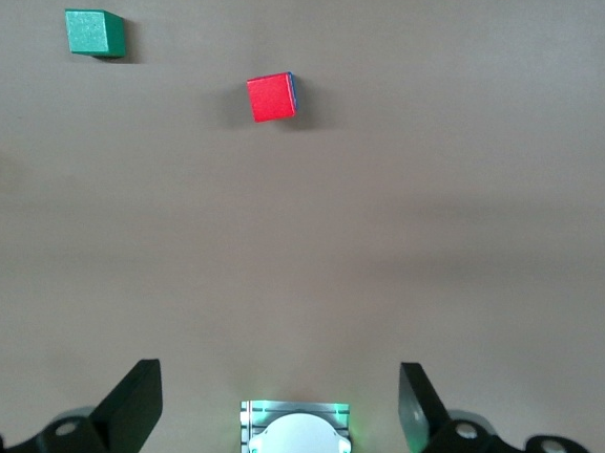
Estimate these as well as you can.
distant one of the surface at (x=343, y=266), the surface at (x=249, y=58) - The surface at (x=343, y=266).
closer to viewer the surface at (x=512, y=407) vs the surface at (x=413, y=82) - The surface at (x=413, y=82).
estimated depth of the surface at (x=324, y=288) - 657 millimetres.
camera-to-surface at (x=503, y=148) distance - 586 millimetres.
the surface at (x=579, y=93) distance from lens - 562 millimetres.
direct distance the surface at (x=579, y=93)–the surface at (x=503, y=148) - 125 millimetres.
